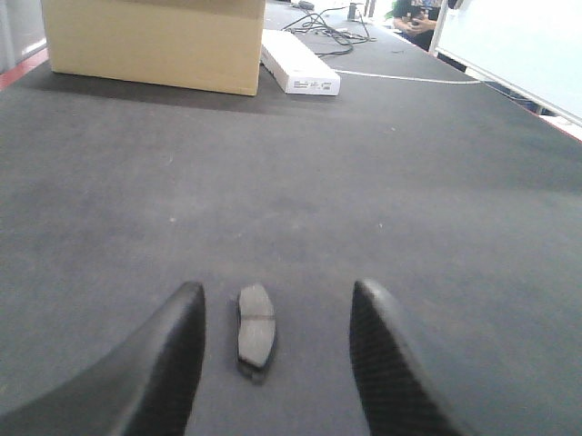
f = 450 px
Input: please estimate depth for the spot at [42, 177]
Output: 61.3 cm
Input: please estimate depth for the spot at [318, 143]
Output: 84.7 cm
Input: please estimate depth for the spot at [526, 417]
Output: 6.3 cm
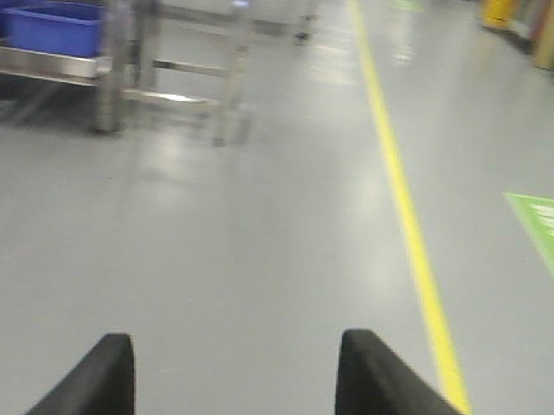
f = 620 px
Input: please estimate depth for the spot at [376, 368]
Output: 10.2 cm
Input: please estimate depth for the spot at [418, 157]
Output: 305.8 cm
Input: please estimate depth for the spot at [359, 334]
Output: 11.6 cm
